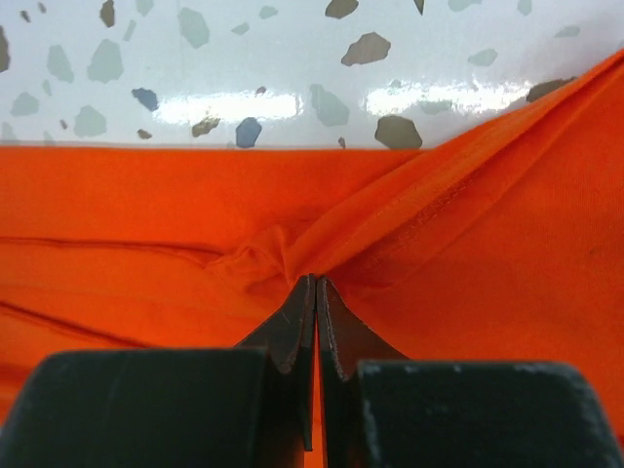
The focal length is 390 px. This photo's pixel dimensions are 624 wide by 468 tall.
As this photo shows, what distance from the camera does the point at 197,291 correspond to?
0.681 ft

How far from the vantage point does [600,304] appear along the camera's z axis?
0.159m

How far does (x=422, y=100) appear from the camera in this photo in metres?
0.162

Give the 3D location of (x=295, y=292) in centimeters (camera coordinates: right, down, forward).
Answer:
(-0.8, 1.7, 12.4)

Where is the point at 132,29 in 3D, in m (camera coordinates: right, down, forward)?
(-0.091, -0.102, 0.184)

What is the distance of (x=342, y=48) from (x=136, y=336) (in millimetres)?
198

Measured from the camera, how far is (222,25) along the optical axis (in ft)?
0.568

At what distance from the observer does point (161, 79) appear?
0.613 feet

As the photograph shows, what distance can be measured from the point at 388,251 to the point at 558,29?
109 mm

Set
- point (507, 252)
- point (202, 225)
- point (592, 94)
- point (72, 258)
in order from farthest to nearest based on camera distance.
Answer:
1. point (72, 258)
2. point (202, 225)
3. point (507, 252)
4. point (592, 94)

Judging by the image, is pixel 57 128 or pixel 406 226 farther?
pixel 57 128

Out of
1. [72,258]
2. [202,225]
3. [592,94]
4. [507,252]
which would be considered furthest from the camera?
[72,258]

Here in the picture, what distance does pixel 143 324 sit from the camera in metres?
0.228

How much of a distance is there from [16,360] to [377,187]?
27.1 cm

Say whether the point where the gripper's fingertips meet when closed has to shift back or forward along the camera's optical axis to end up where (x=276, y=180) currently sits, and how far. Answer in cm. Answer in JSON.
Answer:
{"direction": "forward", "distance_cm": 3.1}

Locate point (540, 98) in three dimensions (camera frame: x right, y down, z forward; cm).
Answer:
(8.6, -5.5, 14.8)

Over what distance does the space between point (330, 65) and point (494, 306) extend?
12.9 cm

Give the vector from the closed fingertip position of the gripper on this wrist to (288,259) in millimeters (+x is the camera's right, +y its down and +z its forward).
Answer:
(-14, -9, 32)

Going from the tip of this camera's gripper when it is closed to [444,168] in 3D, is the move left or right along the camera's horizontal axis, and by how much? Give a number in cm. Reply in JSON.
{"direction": "right", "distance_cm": 5.3}

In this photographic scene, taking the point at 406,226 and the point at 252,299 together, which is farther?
the point at 252,299

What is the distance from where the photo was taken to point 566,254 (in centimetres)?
15.7

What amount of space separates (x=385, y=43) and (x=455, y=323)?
5.02 inches

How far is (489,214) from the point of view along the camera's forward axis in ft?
0.532

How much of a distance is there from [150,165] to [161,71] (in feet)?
0.150

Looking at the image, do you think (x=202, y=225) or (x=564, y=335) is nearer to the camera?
(x=564, y=335)

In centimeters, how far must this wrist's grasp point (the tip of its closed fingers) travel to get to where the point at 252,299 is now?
6.4

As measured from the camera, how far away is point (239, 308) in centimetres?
20.5
